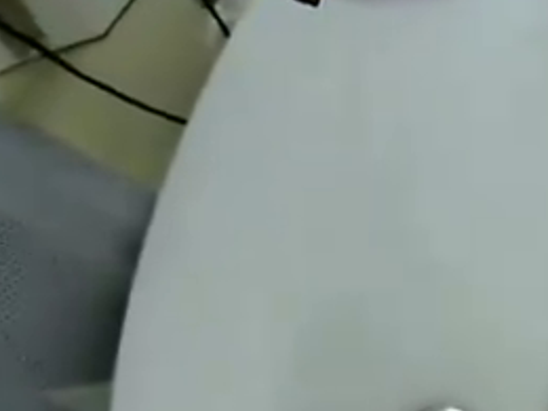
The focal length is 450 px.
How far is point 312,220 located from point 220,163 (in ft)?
0.220

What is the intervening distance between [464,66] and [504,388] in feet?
0.551

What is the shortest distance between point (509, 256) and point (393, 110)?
0.313 feet

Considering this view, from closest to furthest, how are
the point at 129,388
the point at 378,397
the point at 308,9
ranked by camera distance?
the point at 378,397 < the point at 129,388 < the point at 308,9

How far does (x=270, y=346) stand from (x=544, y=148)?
153mm

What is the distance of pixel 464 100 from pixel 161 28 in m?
1.772

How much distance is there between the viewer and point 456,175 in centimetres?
18.8

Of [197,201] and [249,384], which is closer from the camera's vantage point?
[249,384]

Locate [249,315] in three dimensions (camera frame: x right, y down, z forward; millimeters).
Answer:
(-11, 46, 189)

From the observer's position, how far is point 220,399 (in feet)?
0.577

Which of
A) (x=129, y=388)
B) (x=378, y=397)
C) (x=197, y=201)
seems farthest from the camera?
(x=197, y=201)

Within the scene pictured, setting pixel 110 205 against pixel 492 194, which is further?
pixel 110 205

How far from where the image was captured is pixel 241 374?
17.8 centimetres

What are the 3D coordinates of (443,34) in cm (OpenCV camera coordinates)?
(9.0, -10.4, 23.7)

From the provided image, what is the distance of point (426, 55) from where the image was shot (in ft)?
0.759

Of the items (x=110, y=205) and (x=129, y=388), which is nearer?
(x=129, y=388)

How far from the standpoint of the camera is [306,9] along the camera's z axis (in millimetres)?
288

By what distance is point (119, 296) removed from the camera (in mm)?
230

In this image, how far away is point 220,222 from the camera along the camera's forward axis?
219 millimetres

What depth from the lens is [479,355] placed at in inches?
5.80

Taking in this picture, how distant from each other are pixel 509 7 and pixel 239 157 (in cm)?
18.7

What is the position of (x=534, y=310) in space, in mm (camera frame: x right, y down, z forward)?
(99, 39, 147)

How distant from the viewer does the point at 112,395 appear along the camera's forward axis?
198mm
